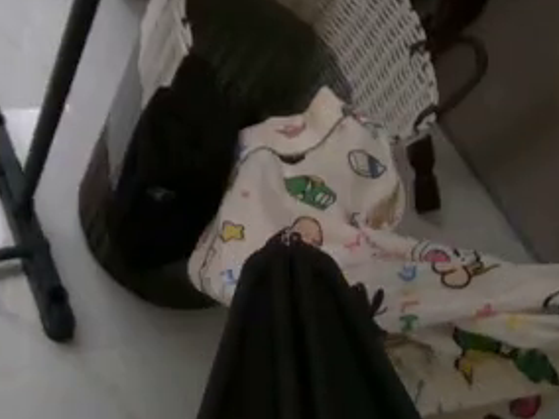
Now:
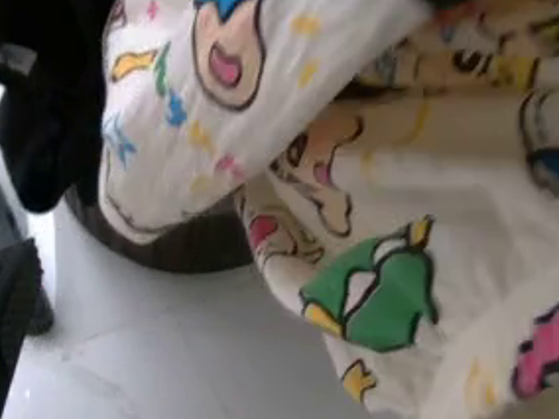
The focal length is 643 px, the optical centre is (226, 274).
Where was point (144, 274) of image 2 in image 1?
[139, 305]
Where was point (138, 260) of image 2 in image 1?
[135, 292]
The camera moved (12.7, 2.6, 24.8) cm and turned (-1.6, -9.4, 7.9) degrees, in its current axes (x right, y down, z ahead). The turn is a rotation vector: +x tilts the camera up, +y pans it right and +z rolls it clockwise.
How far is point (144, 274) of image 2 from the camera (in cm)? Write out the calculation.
Same point in image 1: (139, 305)
Lens distortion: small
With the camera's turn undone = (139, 305) rotated by (1.6, 9.4, -7.9) degrees = (249, 291)
Shift in x = 249 - 144 = 105 px
Pixels from centre = 249 - 226 = 23 px
Depth = (focal length * move right - pixels from centre * move ahead) / shift = (643 * 12.7 - 23 * 24.8) / 105 = (8166.1 - 570.4) / 105 = 7595.7 / 105 = 72.3 cm
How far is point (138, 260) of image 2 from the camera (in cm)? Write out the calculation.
Same point in image 1: (135, 292)
Lens distortion: small
With the camera's turn undone = (135, 292) rotated by (1.6, 9.4, -7.9) degrees = (243, 279)
Shift in x = 243 - 138 = 105 px
Pixels from centre = 243 - 226 = 17 px
Depth = (focal length * move right - pixels from centre * move ahead) / shift = (643 * 12.7 - 17 * 24.8) / 105 = (8166.1 - 421.6) / 105 = 7744.5 / 105 = 73.8 cm
